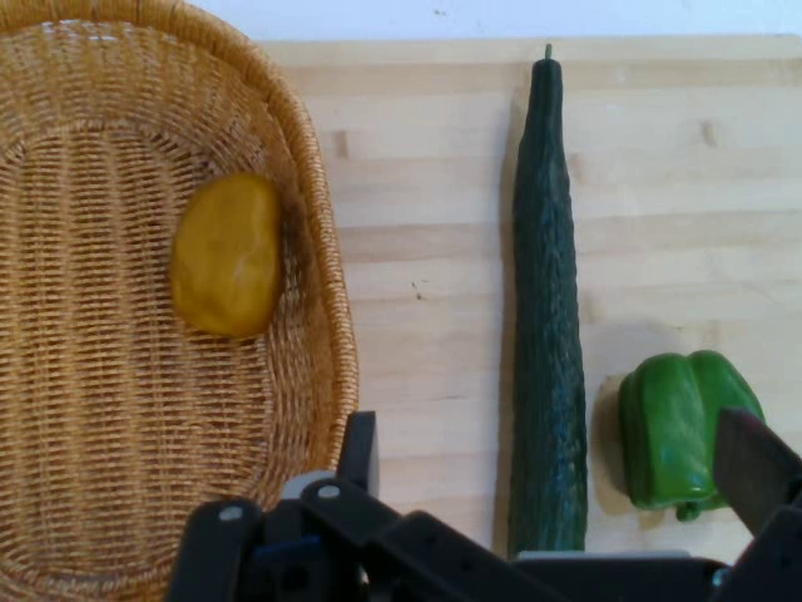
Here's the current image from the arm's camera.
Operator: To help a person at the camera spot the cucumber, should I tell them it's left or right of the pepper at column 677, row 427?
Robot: left
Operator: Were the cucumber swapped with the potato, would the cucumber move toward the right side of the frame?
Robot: no
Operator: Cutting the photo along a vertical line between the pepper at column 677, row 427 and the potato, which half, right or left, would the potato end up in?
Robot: left
